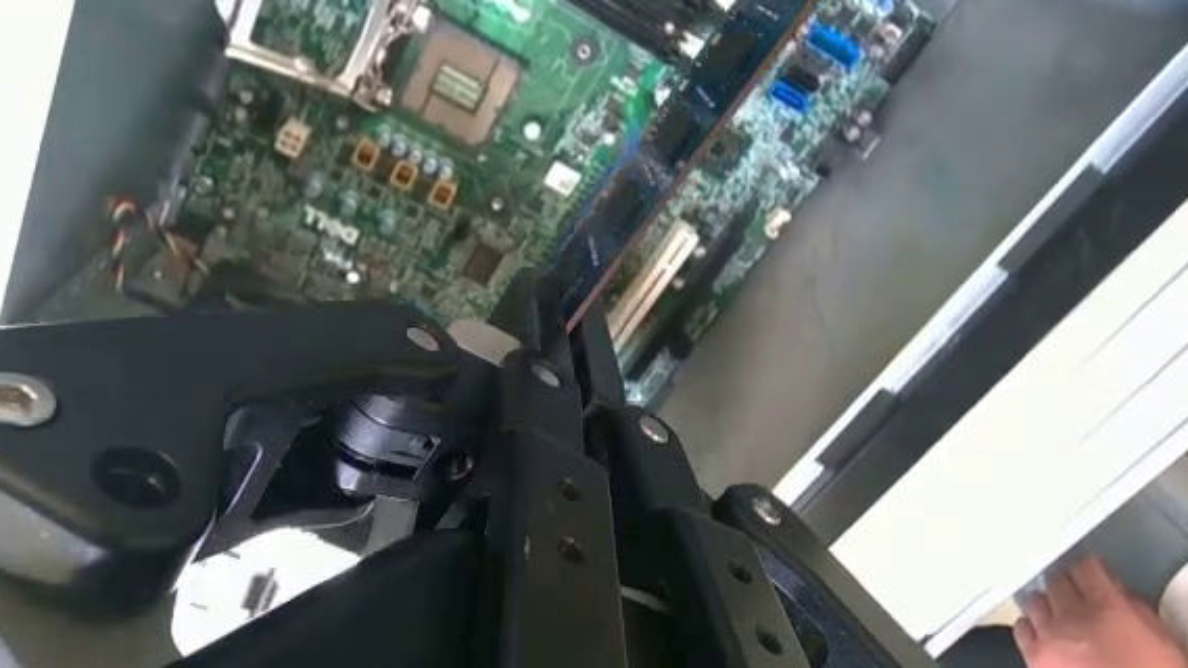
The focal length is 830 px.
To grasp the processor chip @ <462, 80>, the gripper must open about 40 mm.
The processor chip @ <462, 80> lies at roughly 342 mm from the camera.
